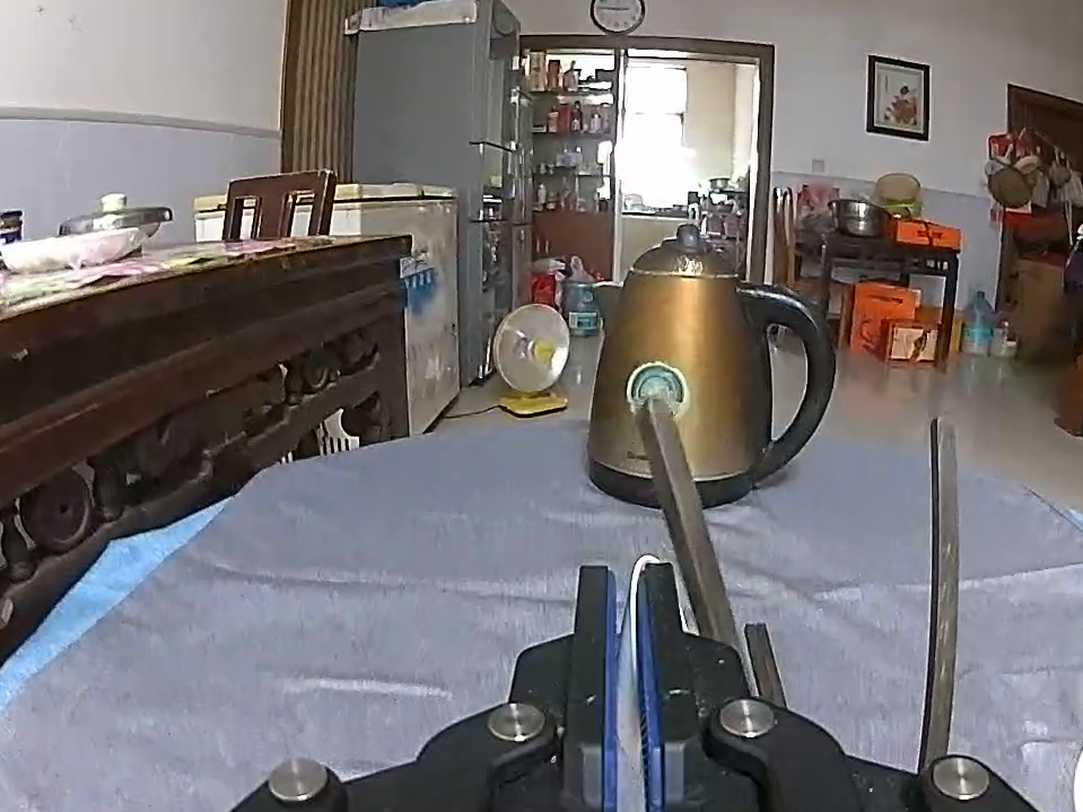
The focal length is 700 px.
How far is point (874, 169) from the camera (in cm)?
438.7
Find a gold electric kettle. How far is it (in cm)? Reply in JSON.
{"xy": [680, 331], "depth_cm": 56.2}
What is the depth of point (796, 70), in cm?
422.7
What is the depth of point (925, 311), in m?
4.212
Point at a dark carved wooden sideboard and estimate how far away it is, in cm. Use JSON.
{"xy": [128, 387], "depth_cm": 43.6}
